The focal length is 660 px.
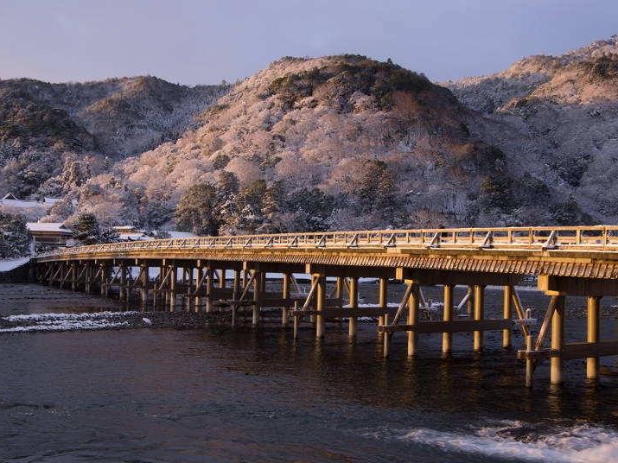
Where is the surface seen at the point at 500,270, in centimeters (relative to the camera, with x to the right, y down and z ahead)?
(638, 131, 2198)

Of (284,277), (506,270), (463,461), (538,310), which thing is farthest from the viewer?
(538,310)

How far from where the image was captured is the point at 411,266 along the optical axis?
85.7 ft

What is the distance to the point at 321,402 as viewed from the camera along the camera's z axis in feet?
66.6

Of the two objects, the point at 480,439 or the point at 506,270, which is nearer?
the point at 480,439

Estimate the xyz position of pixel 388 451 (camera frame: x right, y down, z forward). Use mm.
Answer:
(1887, 5221, 15673)

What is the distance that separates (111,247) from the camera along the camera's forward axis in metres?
65.9

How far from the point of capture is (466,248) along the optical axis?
76.8ft

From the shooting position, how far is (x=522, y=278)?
28699 millimetres

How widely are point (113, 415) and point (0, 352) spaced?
40.5 feet

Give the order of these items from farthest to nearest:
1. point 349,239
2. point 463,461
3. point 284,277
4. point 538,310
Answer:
point 538,310, point 284,277, point 349,239, point 463,461

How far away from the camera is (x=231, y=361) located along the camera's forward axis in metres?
27.2

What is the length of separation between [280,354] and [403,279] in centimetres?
646

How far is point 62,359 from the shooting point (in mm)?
26860

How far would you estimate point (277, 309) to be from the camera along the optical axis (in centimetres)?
5018

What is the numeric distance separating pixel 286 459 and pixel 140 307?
39.0 meters

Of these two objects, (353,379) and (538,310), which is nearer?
(353,379)

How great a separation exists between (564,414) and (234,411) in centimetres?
937

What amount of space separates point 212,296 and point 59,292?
29492mm

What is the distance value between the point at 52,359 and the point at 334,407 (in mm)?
13236

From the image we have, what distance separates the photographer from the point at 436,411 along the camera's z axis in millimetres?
19236

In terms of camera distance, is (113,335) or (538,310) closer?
(113,335)

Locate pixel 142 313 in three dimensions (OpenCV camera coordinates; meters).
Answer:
(-11.16, 5.52, 44.11)
